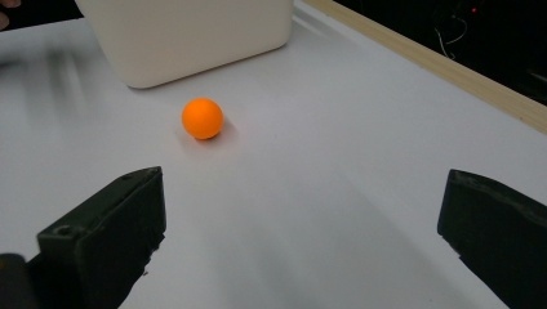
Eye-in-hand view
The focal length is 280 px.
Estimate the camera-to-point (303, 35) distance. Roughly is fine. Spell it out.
four hundred thirty-two millimetres

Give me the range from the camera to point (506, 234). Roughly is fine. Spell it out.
sixty-seven millimetres

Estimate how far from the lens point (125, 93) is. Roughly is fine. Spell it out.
three hundred thirty-seven millimetres

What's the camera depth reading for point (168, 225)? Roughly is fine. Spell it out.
two hundred twenty-one millimetres

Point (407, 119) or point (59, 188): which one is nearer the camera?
point (59, 188)

